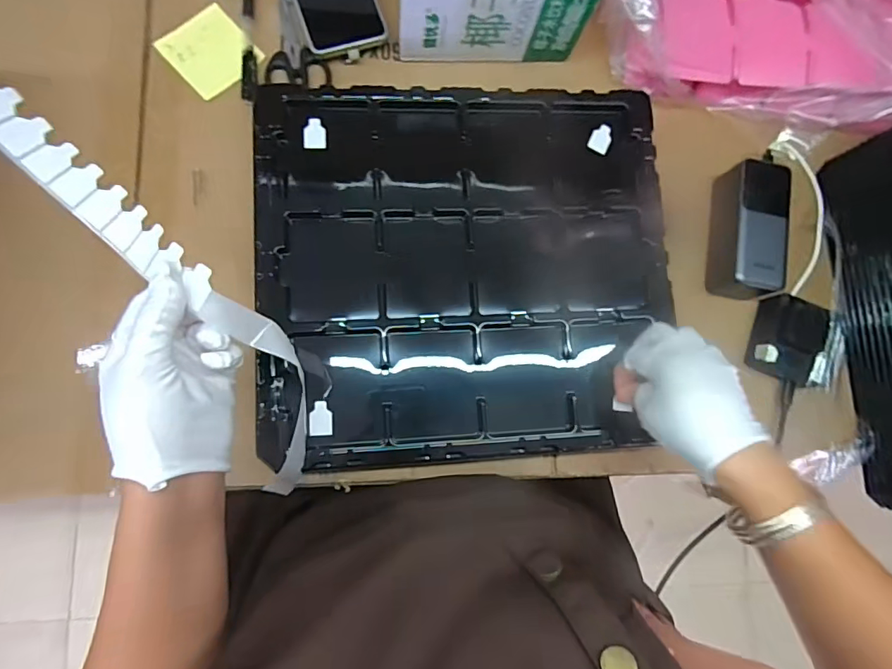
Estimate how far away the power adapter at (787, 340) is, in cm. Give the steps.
Opposite edges: (802, 299), (775, 379)
Physical size ≈ 8.5 cm
Size in pixels = √((802 - 775)² + (379 - 299)²) = 84 px
Focal length ≈ 500 px
Distance = focal length × physical size / size in pixels = 500 × 8.5 / 84 = 50.6 cm
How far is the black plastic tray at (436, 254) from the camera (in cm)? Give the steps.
Opposite edges: (255, 283), (671, 283)
Physical size ≈ 37.6 cm
Size in pixels = 671 - 255 = 416 px
Distance = focal length × physical size / size in pixels = 500 × 37.6 / 416 = 45.2 cm
